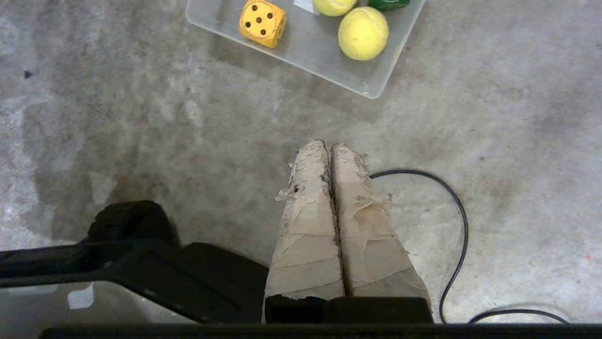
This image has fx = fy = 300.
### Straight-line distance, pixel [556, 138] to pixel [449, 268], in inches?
10.3 inches.

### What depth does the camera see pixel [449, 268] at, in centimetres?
52.3 centimetres.

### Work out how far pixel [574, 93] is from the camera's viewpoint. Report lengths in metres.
0.431 metres.

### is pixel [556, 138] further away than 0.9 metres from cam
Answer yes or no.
No.

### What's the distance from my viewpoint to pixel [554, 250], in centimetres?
50.6 centimetres.

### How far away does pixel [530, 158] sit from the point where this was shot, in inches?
18.2 inches.

